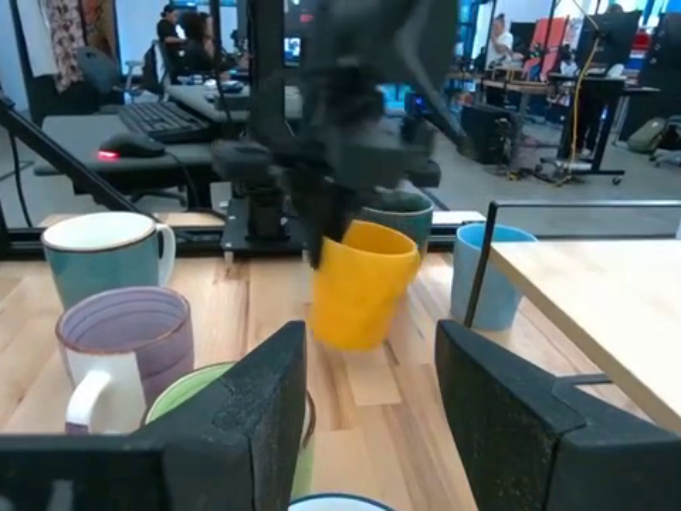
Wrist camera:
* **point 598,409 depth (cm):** 6.5
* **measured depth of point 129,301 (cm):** 34.8
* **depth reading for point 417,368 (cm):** 44.7
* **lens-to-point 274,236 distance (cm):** 65.7
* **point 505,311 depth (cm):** 50.2
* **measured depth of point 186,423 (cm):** 6.0
